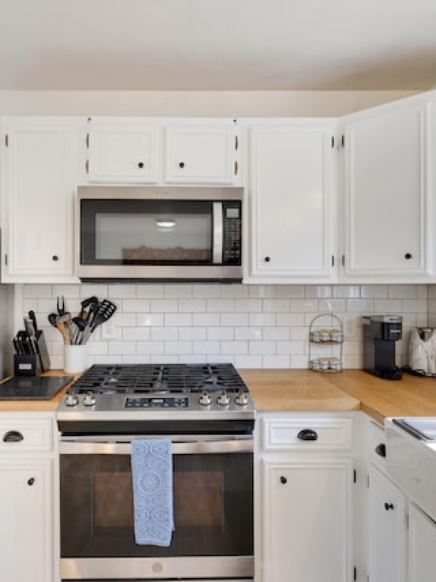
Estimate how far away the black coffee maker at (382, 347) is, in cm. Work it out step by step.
Endpoints: (382, 314), (382, 378)
Real size ≈ 35.0 cm
Size in the image = 378 - 314 = 64 px
Focal length ≈ 380 px
Depth = focal length · real size / size in the image = 380 · 35.0 / 64 = 207.8 cm
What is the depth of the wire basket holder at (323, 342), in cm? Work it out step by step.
Endpoints: (326, 313), (325, 372)
Real size ≈ 35.8 cm
Size in the image = √((326 - 325)² + (372 - 313)²) = 59 px
Depth = focal length · real size / size in the image = 380 · 35.8 / 59 = 230.6 cm
